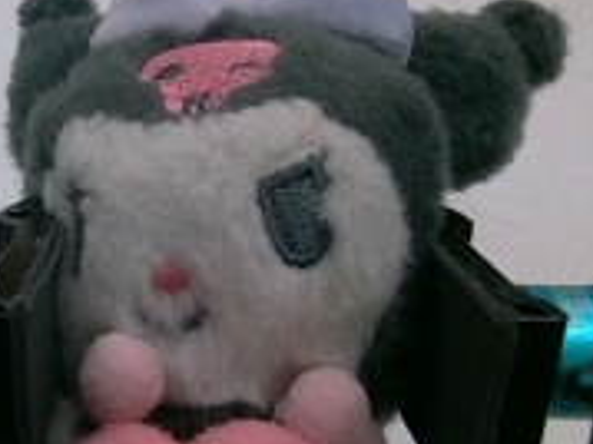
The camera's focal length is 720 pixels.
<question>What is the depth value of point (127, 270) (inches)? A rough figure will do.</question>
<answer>About 3 inches</answer>
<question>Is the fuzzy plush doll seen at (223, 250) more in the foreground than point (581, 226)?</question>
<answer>Yes</answer>
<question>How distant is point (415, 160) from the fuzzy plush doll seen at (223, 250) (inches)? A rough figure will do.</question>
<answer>About 1 inch</answer>
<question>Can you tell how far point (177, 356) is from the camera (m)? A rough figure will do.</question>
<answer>About 0.08 meters</answer>
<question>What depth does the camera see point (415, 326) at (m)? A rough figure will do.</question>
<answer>About 0.09 meters</answer>
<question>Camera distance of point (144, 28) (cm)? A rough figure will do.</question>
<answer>About 9 centimeters</answer>
